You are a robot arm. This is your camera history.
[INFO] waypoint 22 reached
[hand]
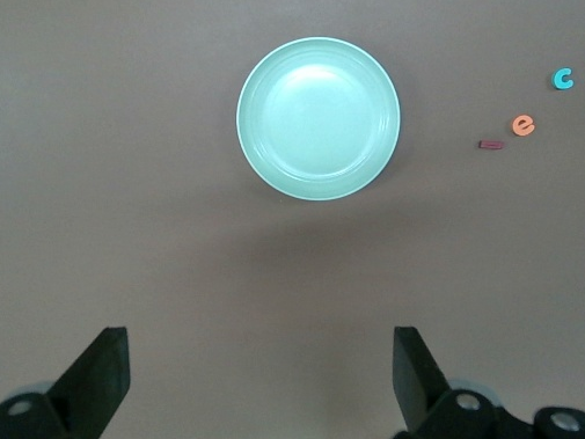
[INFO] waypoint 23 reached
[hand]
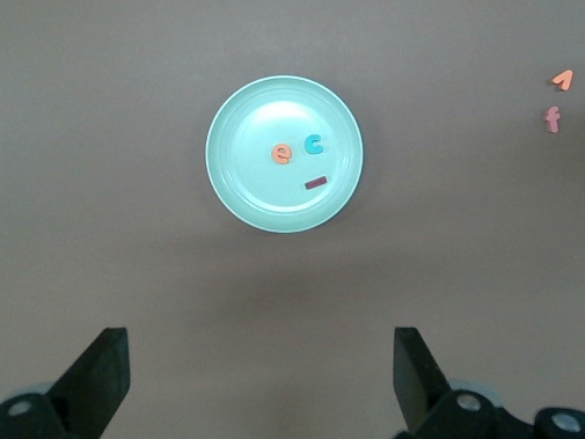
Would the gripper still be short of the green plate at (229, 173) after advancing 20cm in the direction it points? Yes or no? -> Yes
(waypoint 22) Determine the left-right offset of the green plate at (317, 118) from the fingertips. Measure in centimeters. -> Right: 4.3cm
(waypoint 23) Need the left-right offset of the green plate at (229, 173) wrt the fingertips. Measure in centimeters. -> Left: 6.9cm
